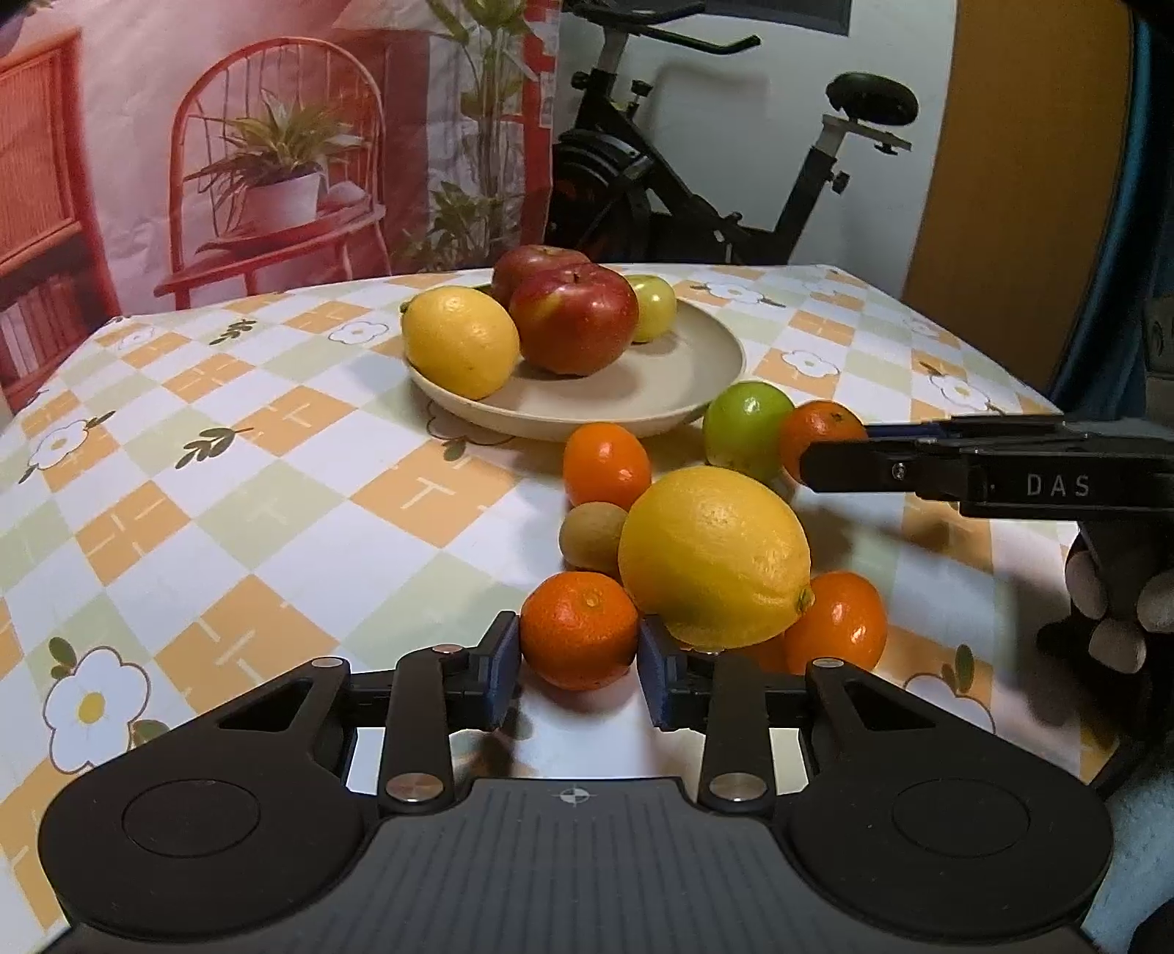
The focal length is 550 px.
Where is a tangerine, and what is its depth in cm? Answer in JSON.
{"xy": [578, 630], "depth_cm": 13.9}
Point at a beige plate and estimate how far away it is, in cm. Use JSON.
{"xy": [683, 382], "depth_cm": 31.1}
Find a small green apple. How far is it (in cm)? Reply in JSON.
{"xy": [654, 307], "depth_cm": 32.8}
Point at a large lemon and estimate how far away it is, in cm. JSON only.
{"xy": [716, 558], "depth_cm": 13.7}
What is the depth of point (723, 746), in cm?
7.0
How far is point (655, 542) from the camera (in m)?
0.150
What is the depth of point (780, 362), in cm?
35.2
